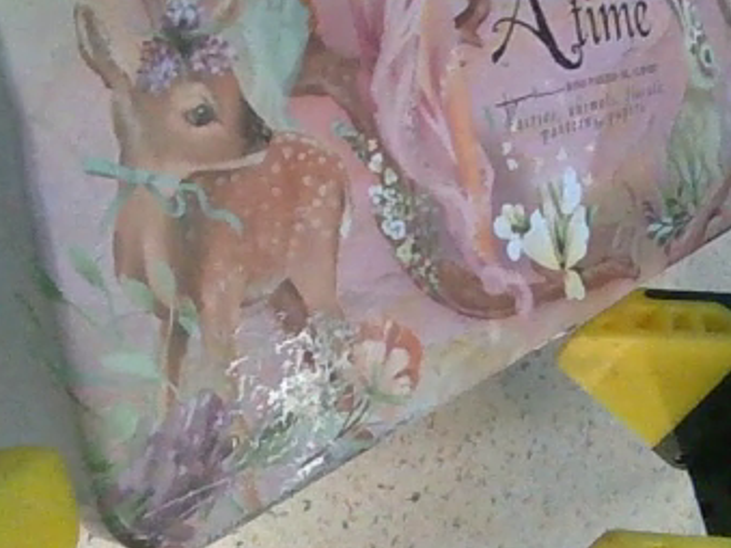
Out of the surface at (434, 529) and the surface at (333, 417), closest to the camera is the surface at (333, 417).
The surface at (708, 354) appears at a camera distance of 26.5 centimeters.
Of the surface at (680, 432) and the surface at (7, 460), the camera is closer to the surface at (7, 460).
